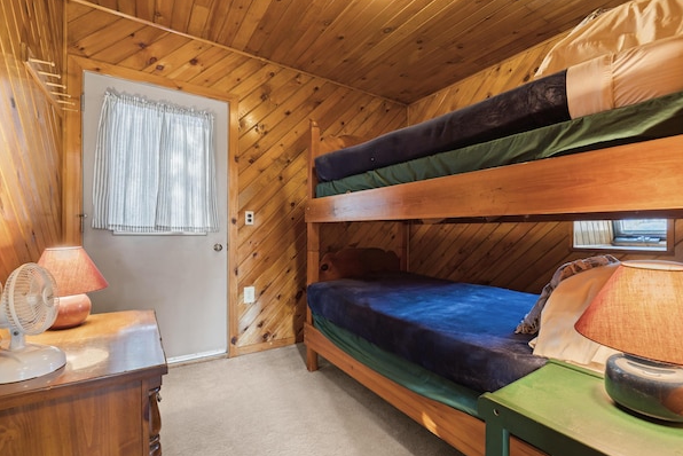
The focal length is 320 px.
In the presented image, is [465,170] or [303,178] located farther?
[303,178]

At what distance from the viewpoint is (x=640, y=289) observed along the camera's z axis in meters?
0.72

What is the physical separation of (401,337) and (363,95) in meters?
2.75

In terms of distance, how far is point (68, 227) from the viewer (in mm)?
2030

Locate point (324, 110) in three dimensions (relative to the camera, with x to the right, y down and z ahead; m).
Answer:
(-0.16, -1.15, 3.15)

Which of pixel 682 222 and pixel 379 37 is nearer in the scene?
pixel 682 222

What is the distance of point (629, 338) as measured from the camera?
69 cm

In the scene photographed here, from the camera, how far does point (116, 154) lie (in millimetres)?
2209

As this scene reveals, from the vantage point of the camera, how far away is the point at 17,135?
1235 mm

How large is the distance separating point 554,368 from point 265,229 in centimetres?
230

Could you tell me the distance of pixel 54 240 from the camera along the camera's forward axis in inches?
70.9

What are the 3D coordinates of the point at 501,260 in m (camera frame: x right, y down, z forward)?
(1.39, 0.28, 2.75)

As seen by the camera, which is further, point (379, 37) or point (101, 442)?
point (379, 37)

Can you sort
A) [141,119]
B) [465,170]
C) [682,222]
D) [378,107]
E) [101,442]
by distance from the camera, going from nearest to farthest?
[101,442]
[465,170]
[682,222]
[141,119]
[378,107]

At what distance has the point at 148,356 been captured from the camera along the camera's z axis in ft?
3.36

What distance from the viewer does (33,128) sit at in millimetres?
1431

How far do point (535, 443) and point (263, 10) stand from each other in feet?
8.59

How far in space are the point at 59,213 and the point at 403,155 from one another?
2062mm

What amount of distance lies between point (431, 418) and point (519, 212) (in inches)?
36.1

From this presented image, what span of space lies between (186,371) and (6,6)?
221cm

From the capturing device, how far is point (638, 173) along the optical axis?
838 millimetres

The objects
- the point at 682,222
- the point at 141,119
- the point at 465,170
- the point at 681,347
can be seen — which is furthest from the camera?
the point at 141,119

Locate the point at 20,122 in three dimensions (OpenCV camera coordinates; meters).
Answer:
(-1.25, -0.41, 1.25)
